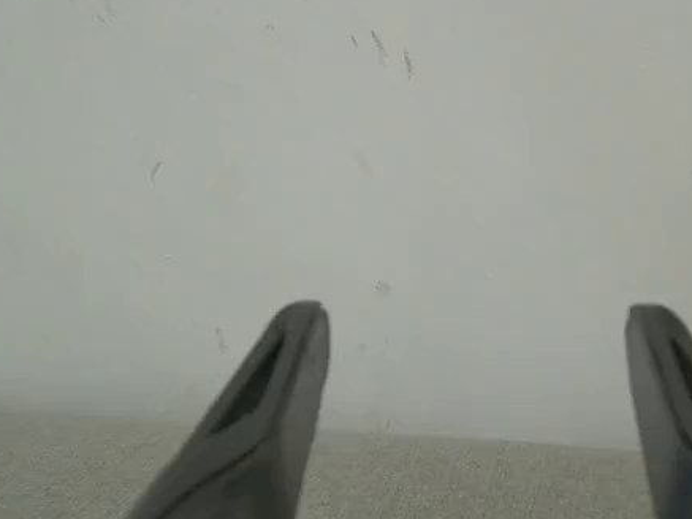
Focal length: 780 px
**Question:** i need the depth for point (661,228)
(a) 31.0 inches (b) 18.1 inches (c) 6.2 inches (d) 10.5 inches
**Answer:** b

**Question:** How far away does point (65,451) sit from the point where this was shot?
(a) 88.1 inches (b) 51.5 inches (c) 17.6 inches (d) 30.2 inches
**Answer:** c

**Question:** Point (355,19) vs point (91,496): how much deeper into the scene is the first?
(a) 21.9 inches (b) 10.5 inches (c) 5.0 inches (d) 2.4 inches
**Answer:** d

**Question:** Depth to point (281,367), please.
(a) 3.8 inches (b) 15.0 inches (c) 7.5 inches
**Answer:** a

**Question:** In the actual world, point (91,496) is how far from point (455,369)?
(a) 4.8 inches (b) 9.7 inches (c) 19.8 inches
**Answer:** b

**Question:** Okay, point (629,203) versus point (455,369): which one's closer to the camera?
(a) point (629,203) (b) point (455,369)
**Answer:** a

